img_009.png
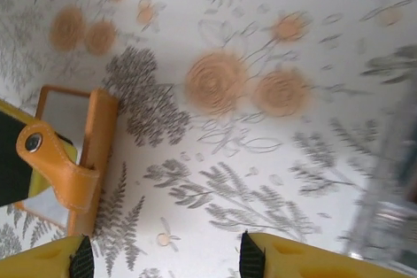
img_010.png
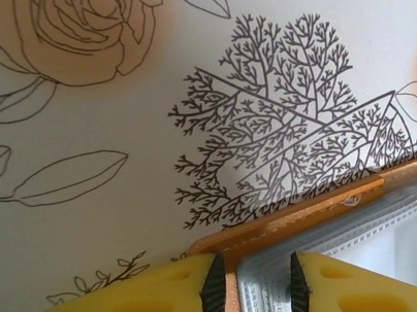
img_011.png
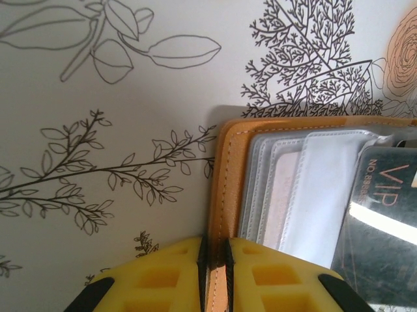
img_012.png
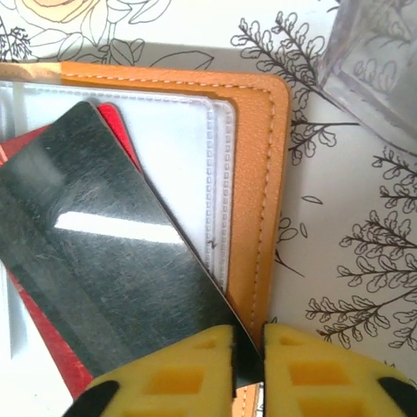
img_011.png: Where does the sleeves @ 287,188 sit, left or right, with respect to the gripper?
Right.
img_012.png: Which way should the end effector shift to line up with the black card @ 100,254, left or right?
Left.
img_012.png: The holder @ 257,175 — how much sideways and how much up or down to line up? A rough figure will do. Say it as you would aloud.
Zero centimetres to the right, five centimetres up.
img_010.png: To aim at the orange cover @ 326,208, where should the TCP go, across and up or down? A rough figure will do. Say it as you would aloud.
Two centimetres to the right, one centimetre up.
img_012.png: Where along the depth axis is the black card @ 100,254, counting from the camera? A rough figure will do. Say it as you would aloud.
Nine centimetres.
